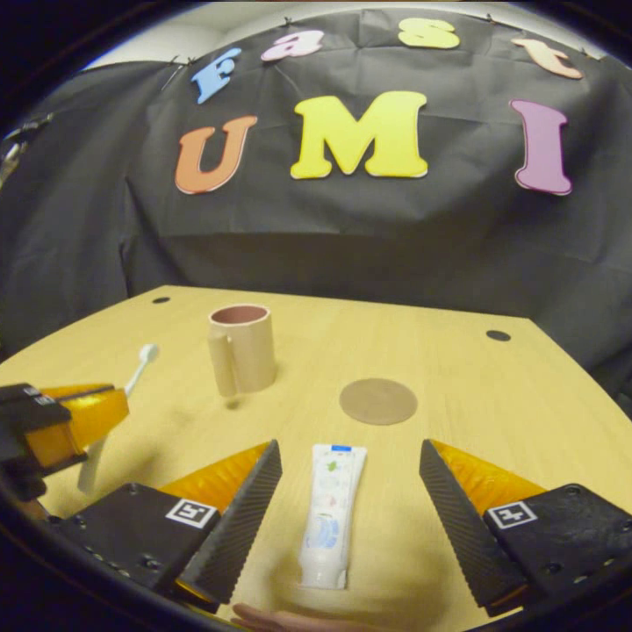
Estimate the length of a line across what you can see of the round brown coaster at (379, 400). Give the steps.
Real size ≈ 9.2 cm
Opposite edges: (340, 401), (417, 401)
Apparent size = 417 − 340 = 77 px
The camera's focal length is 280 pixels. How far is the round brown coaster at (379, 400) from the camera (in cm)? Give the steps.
Depth = focal length × real size / apparent size = 280 × 9.2 / 77 = 33.5 cm
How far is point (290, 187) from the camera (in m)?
0.65
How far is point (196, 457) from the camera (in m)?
0.21
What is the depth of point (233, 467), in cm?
10.6
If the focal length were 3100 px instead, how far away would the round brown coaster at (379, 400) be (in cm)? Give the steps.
Depth = focal length × real size / apparent size = 3100 × 9.2 / 77 = 370.4 cm
